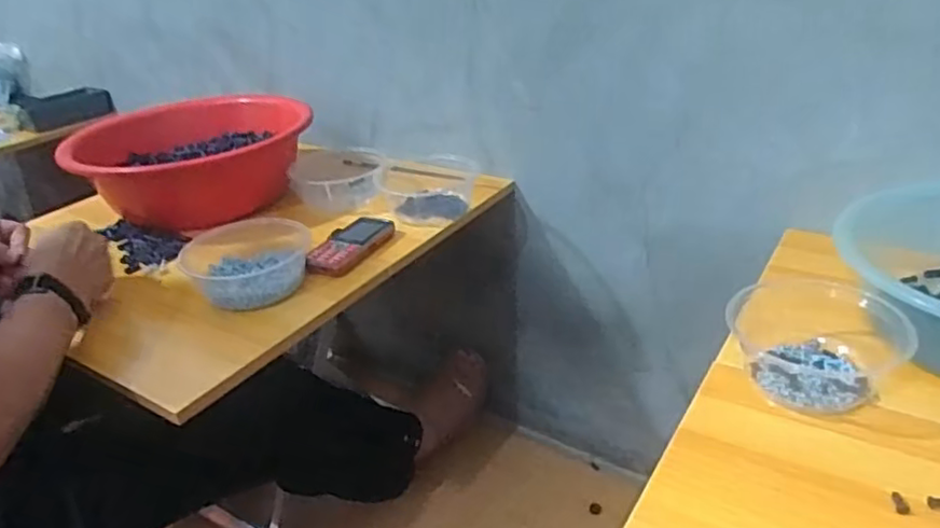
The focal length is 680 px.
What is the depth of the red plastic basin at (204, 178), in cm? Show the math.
Opposite edges: (55, 161), (310, 124)
True size ≈ 40.9 cm
Size in the image = sqrt((310 - 55)^2 + (161 - 124)^2) = 258 px
Depth = focal length * true size / size in the image = 680 * 40.9 / 258 = 107.8 cm
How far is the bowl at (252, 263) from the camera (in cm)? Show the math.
Opposite edges: (177, 266), (311, 232)
True size ≈ 16.5 cm
Size in the image = sqrt((311 - 177)^2 + (266 - 232)^2) = 138 px
Depth = focal length * true size / size in the image = 680 * 16.5 / 138 = 81.3 cm
